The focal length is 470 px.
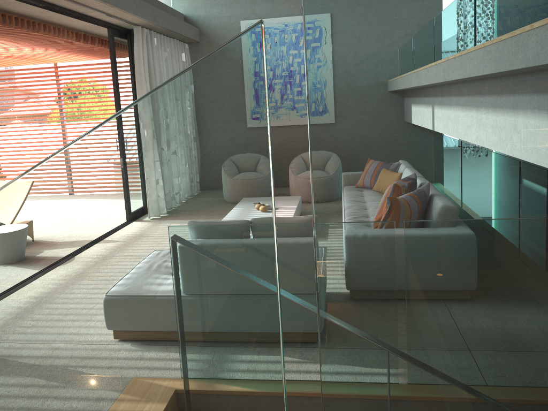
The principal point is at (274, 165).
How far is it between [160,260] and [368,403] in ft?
0.99

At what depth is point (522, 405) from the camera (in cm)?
54

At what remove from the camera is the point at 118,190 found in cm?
57

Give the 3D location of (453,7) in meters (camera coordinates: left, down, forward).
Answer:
(-0.19, -0.16, 0.49)

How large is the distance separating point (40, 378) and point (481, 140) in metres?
0.62

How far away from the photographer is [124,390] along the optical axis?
61 centimetres

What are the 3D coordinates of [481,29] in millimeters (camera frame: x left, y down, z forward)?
(-215, -142, 491)

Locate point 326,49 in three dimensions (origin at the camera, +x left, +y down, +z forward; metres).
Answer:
(-0.06, -0.13, 0.52)

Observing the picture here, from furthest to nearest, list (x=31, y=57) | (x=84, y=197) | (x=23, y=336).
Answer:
(x=31, y=57)
(x=23, y=336)
(x=84, y=197)

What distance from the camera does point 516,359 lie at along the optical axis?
1.75 ft

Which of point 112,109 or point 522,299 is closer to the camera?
point 522,299

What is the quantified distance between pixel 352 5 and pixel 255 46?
114 mm

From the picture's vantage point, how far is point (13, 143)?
1020cm

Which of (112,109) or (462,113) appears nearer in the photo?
(462,113)

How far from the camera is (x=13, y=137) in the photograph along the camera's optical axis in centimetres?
1873

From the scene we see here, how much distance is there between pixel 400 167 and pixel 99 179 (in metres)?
0.35

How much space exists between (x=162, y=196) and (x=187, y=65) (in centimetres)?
900

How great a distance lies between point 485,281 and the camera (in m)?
0.53

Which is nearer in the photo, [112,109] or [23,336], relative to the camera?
[23,336]

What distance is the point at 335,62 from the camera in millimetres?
516

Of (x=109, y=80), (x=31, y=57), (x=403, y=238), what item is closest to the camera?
(x=403, y=238)

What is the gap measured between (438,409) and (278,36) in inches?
351

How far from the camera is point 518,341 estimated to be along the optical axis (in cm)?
53
